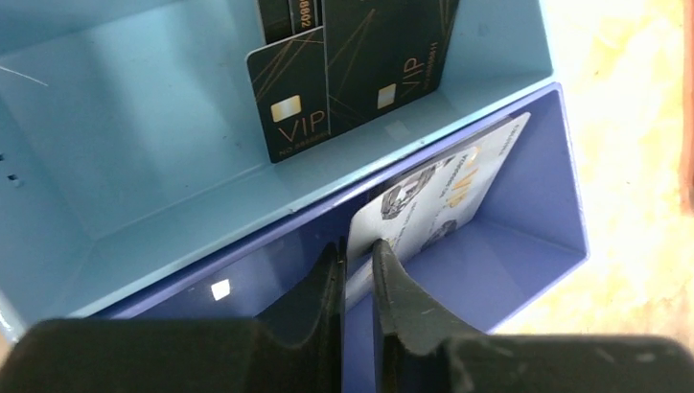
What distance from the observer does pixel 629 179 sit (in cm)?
27.5

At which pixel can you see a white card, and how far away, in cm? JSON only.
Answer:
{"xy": [454, 183], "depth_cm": 15.1}

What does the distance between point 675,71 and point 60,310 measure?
1.189ft

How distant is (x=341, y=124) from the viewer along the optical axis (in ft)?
0.558

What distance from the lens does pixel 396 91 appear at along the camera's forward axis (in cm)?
17.4

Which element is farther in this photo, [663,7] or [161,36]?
[663,7]

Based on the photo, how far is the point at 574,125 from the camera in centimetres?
24.7

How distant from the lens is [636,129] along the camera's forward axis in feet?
0.887

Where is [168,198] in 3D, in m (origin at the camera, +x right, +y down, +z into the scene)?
(-0.068, 0.001, 0.159)

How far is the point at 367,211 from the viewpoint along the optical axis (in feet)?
0.405

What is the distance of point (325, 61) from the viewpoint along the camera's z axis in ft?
0.462

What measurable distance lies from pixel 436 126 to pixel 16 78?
136 mm

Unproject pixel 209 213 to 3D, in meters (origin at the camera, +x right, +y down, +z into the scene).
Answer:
(-0.044, 0.005, 0.134)

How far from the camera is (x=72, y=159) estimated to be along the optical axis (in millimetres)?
145

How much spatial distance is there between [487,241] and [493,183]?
2.7cm

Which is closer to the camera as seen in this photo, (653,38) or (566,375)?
(566,375)

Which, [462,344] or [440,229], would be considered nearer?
[462,344]

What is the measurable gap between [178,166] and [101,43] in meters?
0.048
